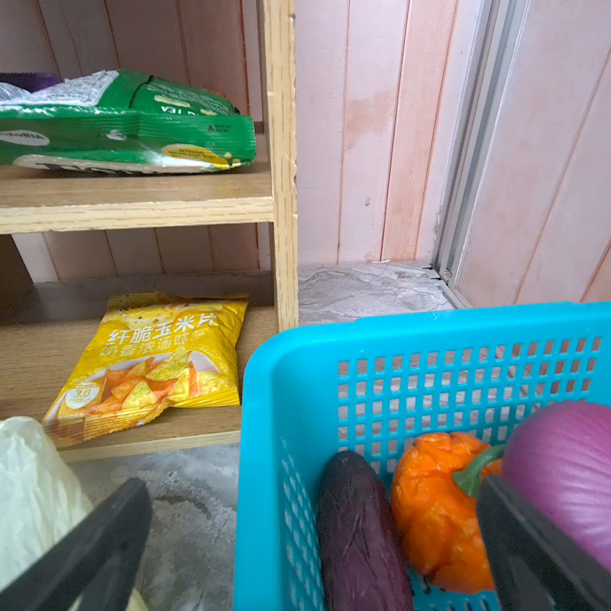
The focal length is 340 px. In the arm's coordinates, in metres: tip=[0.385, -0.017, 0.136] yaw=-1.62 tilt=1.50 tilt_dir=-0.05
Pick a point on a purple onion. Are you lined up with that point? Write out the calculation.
Purple onion: pixel (608, 492)
Going straight down, the gripper lands at: (309, 582)
Gap right in the image ~ 0.109 m
Gap up in the image ~ 0.016 m
Image right, in the arm's axes = (cos(yaw), sin(yaw)) = (cos(-1.62), sin(-1.62)) = (-0.049, -0.999)
Image up, in the arm's axes = (-sin(yaw), cos(yaw)) = (0.999, -0.049)
Move = gap right * image right + gap up * image up = 0.109 * (-0.049, -0.999) + 0.016 * (0.999, -0.049) = (0.011, -0.110) m
New position = tip + move = (0.385, -0.017) + (0.011, -0.110) = (0.396, -0.127) m
Length of the move = sqrt(0.011**2 + (-0.110)**2) = 0.111 m
Lined up (within 0.02 m)? 0.111 >= 0.02, so no
